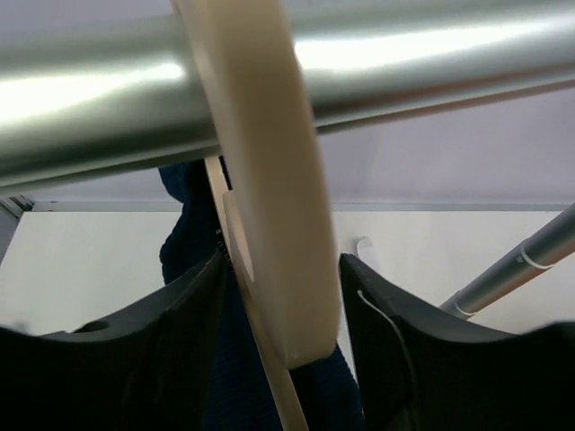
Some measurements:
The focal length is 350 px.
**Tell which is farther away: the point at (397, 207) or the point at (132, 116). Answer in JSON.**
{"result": "point at (397, 207)"}

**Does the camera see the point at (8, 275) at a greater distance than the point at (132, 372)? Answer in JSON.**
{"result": true}

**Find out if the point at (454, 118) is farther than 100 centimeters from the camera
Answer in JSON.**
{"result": false}

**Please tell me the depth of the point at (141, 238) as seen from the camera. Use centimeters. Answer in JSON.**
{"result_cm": 61.0}

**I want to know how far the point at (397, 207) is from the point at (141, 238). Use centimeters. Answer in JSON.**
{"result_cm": 47.0}

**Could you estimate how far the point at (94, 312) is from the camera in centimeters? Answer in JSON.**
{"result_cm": 53.9}

